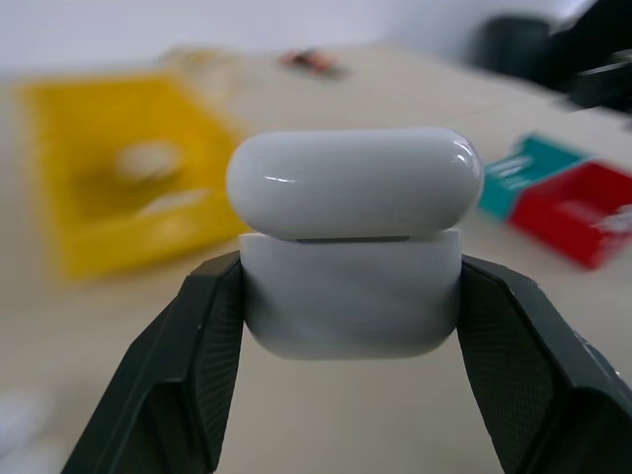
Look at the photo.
The camera sees the small glossy white case located at x=355, y=243 at a depth of 8.4 cm.
Along the camera's viewing axis, the spot at pixel x=248, y=174 is 7.9 cm out.
The distance of the small glossy white case located at x=355, y=243 from the spot at pixel x=608, y=184 is about 43.1 cm.
In this image, the depth of the spot at pixel x=608, y=184 is roughly 39.4 cm.
The spot at pixel x=129, y=177 is at a depth of 33.6 cm.
The spot at pixel x=176, y=335 has a depth from the camera of 6.5 cm.
Along the camera's viewing axis, the spot at pixel x=518, y=277 is 7.7 cm out.
